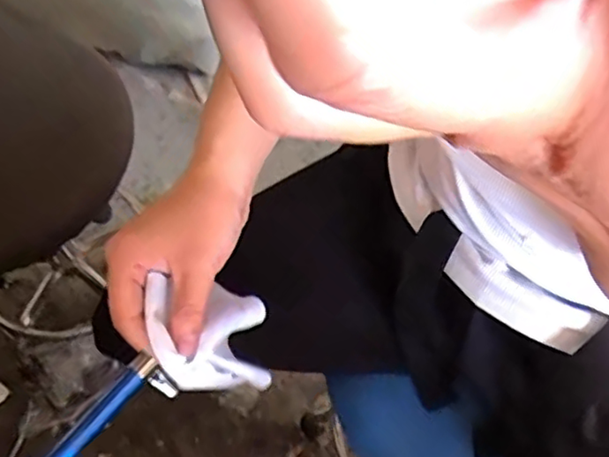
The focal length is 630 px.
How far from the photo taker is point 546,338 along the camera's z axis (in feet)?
1.388

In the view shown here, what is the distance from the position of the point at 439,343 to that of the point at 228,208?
20.7 cm

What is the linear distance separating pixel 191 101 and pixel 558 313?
1.006 meters

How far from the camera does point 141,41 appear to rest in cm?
120.6

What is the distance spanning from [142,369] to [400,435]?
0.339 m

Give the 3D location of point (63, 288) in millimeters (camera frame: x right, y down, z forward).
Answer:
(-396, 98, 1032)

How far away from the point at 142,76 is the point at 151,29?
0.367 feet

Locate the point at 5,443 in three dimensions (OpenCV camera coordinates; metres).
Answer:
(-0.454, 0.327, 0.957)

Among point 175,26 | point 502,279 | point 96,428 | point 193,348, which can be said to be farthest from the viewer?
point 175,26

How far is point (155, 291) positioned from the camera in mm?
369

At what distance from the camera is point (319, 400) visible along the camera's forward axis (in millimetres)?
1030

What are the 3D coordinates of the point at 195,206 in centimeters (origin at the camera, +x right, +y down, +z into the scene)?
(-6.6, -1.3, 37.9)

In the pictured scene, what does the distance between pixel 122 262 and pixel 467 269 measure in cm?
23.3

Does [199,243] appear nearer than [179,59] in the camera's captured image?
Yes

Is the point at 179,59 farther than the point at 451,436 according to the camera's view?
Yes

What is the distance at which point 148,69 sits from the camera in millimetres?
1272

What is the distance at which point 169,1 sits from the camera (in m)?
1.116

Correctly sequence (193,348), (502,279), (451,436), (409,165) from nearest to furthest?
(193,348), (502,279), (409,165), (451,436)

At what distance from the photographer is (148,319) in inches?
14.18

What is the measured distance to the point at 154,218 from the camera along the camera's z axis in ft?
1.223

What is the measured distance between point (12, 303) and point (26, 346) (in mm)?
110

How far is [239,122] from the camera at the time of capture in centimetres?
39.7

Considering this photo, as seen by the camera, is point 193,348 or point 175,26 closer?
point 193,348
